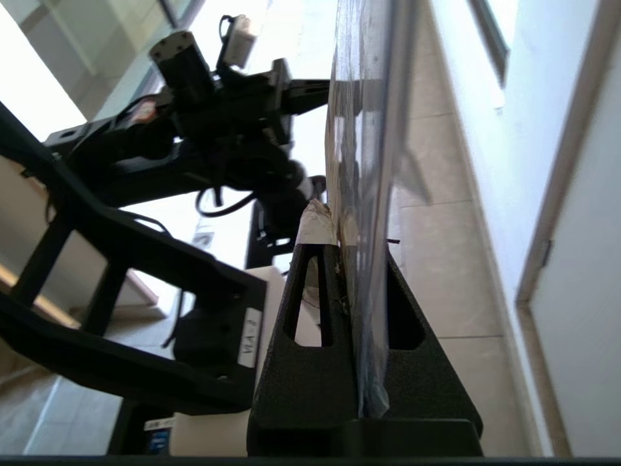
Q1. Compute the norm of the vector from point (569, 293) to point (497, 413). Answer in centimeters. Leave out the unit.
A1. 51.2

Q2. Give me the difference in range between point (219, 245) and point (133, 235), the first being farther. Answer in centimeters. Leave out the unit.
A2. 152.0

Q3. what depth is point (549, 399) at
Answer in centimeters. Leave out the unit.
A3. 104.5

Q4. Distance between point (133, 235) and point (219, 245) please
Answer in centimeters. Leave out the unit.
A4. 154.5

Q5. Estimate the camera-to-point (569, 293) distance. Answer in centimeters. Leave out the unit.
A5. 89.2

